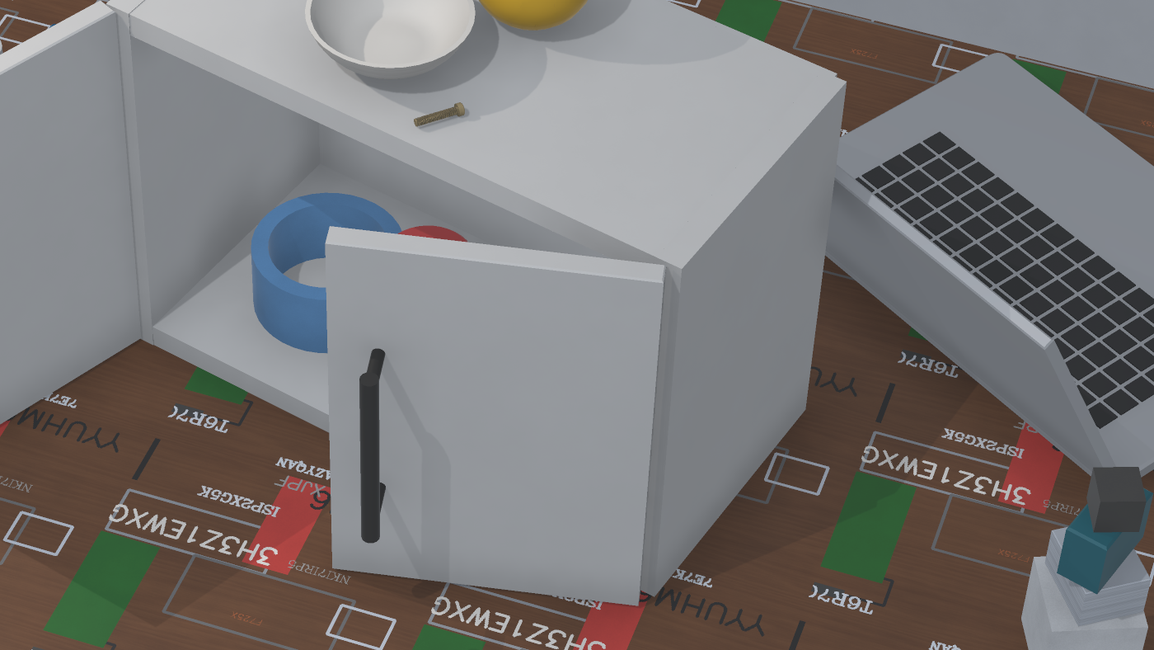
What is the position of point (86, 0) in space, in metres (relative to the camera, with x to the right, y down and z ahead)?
(-0.349, -0.231, 2.392)

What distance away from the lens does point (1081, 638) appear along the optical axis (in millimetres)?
1915

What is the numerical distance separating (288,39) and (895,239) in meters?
0.38

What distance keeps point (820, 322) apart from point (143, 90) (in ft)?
1.56

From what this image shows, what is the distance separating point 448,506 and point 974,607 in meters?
0.33

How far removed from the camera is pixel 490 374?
6.201 feet

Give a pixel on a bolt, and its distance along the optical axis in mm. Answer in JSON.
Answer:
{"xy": [440, 115], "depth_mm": 1901}

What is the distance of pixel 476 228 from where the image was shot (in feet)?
7.25

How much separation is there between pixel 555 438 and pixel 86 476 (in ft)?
1.09

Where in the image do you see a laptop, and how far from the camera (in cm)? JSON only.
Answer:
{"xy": [1024, 239], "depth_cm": 223.9}

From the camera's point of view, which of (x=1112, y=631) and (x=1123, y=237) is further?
(x=1123, y=237)

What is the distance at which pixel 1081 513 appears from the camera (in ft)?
6.16

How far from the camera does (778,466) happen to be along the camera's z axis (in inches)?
82.83

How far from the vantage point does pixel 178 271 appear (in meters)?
2.15

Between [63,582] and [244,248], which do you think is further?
[244,248]

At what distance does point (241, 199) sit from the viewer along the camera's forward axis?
2180 millimetres

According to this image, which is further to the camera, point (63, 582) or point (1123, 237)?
point (1123, 237)

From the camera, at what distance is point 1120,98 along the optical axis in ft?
7.74

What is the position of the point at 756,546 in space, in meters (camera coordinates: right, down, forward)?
(0.110, 0.135, 2.057)
